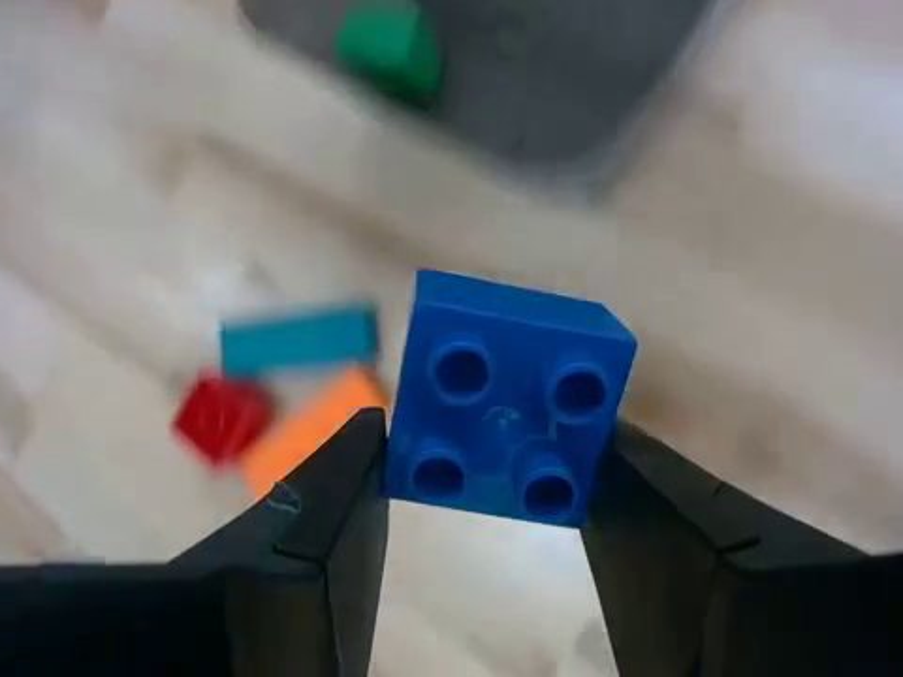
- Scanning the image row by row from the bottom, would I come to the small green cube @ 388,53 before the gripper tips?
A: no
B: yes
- A
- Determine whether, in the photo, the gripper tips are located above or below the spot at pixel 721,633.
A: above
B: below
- A
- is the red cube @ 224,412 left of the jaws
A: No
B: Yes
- B
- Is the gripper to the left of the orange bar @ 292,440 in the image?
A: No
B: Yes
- A
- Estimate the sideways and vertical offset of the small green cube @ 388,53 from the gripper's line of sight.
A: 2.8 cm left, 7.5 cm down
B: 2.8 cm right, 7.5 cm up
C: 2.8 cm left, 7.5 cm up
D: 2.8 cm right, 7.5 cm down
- C
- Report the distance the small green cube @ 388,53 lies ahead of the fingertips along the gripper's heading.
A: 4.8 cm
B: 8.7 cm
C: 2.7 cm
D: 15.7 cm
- D
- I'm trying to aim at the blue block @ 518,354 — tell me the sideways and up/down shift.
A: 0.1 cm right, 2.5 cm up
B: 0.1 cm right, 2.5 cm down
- A
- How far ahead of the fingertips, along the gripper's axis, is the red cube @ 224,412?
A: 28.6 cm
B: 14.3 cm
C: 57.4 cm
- B
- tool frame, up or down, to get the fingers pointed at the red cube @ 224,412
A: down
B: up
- A
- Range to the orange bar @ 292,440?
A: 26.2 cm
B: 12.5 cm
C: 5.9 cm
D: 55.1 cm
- A
